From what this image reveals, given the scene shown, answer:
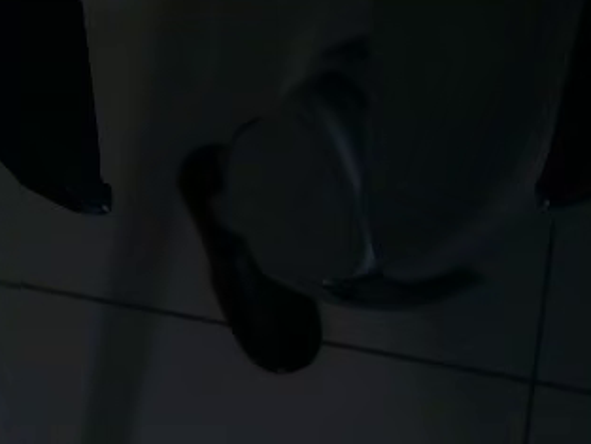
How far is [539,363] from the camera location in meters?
0.630

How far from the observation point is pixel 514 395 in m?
0.622

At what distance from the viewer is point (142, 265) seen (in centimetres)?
59.5

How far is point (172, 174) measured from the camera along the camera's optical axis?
61.1 centimetres

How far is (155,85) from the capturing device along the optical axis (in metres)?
0.619

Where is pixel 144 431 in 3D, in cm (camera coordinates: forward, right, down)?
(57.3, -11.9, 16.5)

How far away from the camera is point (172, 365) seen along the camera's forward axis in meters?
0.585

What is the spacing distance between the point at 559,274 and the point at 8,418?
46.8 cm

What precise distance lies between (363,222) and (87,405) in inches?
15.35

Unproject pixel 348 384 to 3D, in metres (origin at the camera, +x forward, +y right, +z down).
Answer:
(0.603, 0.043, 0.133)

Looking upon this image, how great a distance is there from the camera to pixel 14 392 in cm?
56.5

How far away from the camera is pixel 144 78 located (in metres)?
0.619

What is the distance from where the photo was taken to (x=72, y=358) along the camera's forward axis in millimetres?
575

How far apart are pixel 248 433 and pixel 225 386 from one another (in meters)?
0.042

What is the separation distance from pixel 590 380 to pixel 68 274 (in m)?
0.442

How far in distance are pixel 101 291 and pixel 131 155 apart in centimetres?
11.3

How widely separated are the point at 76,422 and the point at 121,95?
0.264 metres

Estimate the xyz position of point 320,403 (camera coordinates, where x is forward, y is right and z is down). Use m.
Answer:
(0.597, 0.020, 0.147)
